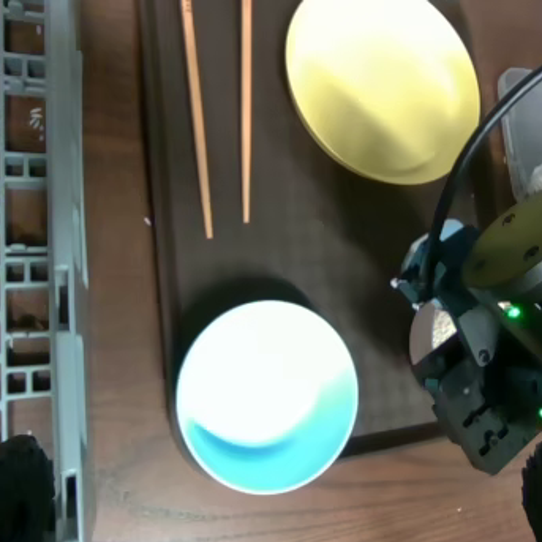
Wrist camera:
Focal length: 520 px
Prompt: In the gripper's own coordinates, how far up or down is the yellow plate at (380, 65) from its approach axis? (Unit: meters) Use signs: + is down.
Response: -0.048

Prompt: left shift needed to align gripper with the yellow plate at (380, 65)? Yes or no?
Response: No.

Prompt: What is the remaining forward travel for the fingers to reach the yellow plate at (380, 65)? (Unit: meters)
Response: 0.411

